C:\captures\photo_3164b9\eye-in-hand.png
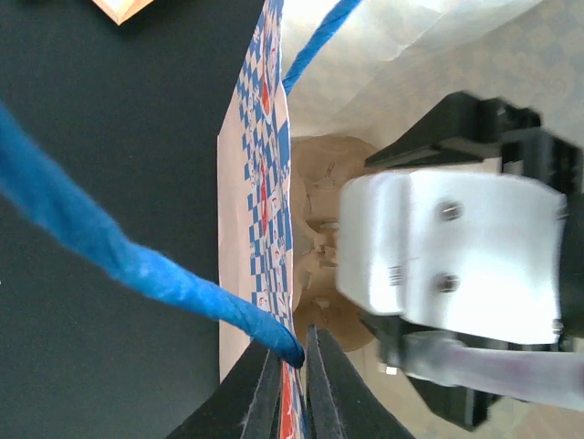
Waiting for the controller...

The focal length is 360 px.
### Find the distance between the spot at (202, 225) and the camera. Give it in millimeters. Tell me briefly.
Roughly 364 mm from the viewpoint.

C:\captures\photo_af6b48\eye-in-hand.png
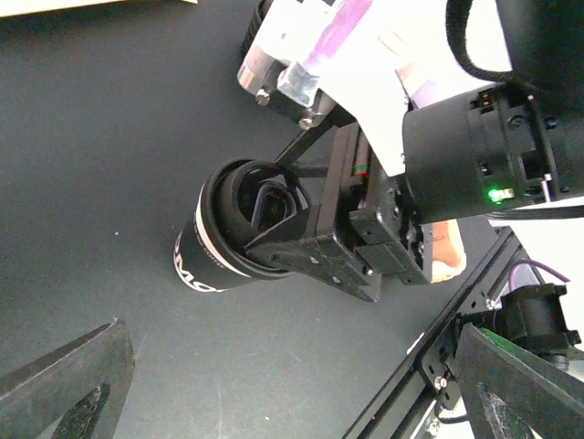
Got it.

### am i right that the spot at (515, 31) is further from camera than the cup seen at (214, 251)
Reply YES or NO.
NO

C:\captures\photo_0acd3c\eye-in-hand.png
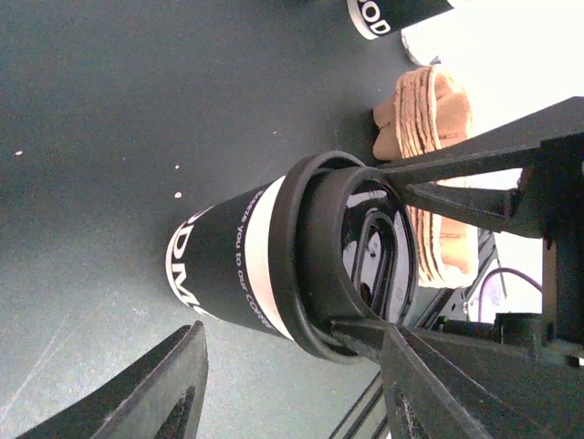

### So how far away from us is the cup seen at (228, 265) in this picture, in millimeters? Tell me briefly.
Roughly 147 mm from the viewpoint.

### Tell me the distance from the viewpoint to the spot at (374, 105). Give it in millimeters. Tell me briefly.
Around 396 mm.

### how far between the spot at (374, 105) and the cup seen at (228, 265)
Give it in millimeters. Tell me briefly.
~312 mm

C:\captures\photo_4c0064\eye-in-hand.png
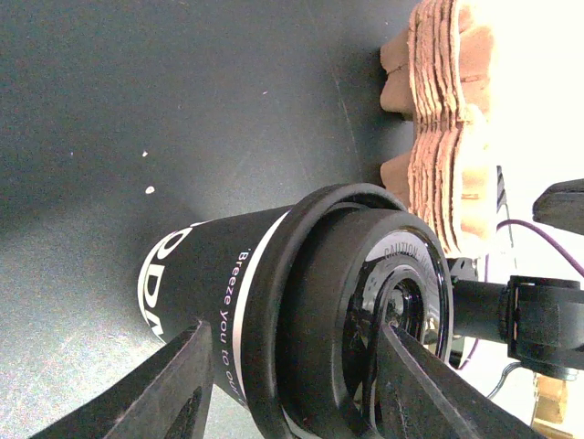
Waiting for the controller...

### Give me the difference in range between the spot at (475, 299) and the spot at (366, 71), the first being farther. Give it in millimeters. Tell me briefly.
Roughly 60 mm.

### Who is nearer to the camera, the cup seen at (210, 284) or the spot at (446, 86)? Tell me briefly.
The nearer one is the cup seen at (210, 284).

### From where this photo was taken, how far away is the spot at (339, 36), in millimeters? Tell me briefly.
286 mm.

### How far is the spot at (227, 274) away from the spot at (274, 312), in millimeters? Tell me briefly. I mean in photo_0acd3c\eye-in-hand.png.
Straight line: 30 mm.

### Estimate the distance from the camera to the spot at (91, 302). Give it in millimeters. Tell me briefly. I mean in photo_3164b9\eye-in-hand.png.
Depth: 329 mm.

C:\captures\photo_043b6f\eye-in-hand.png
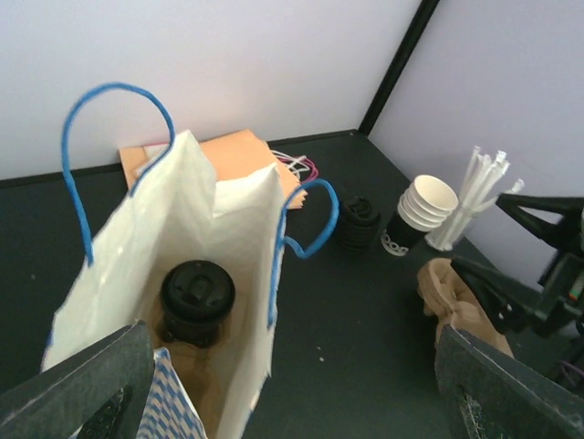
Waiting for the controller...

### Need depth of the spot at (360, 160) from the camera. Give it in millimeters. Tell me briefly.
Depth: 930 mm.

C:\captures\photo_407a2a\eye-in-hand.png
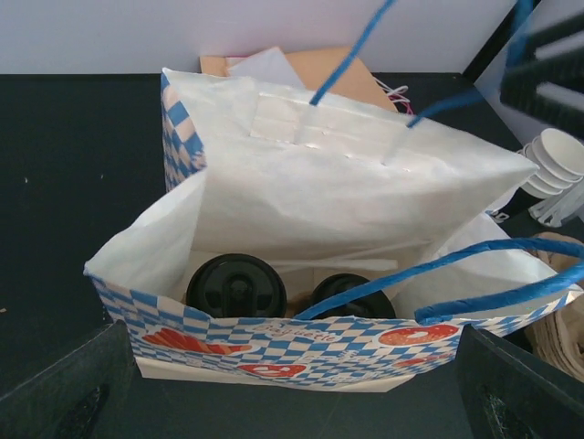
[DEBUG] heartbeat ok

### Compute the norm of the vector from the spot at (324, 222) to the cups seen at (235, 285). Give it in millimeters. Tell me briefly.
Straight line: 107 mm.

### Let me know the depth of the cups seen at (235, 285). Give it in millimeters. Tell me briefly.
311 mm from the camera.

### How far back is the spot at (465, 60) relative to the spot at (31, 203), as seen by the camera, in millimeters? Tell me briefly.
About 443 mm.

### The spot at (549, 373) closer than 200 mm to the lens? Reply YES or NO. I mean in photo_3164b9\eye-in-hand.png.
YES

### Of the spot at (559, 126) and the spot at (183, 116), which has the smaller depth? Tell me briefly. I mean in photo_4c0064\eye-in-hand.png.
I'd say the spot at (183, 116).

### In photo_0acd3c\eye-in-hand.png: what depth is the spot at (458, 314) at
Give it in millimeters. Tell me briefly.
Its depth is about 480 mm.

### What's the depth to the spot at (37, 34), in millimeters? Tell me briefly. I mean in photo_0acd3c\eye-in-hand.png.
Somewhere near 173 mm.

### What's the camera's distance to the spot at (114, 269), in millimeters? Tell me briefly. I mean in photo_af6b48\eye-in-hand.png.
287 mm, roughly.

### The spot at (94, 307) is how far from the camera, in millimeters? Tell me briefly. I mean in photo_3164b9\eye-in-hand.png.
It's roughly 329 mm from the lens.

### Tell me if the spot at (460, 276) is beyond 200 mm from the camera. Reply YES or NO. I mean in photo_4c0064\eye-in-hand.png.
YES

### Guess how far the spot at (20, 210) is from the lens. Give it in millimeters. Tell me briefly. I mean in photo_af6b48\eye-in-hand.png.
It's about 267 mm away.

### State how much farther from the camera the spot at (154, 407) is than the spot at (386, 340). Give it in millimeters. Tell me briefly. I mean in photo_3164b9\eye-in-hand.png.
The gap is 228 mm.

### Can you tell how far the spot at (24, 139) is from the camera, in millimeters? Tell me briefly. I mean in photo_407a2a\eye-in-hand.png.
It's roughly 472 mm from the lens.

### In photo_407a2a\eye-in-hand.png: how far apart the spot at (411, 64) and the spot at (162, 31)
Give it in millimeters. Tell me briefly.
547 mm or so.

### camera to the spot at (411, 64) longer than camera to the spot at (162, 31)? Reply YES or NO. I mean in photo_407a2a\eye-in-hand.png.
YES

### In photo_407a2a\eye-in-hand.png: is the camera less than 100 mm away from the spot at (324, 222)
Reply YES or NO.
NO

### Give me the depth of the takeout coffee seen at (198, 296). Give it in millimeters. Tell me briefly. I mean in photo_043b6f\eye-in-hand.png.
It's roughly 414 mm from the lens.

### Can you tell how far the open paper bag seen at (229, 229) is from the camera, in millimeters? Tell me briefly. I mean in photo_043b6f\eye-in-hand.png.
Approximately 421 mm.

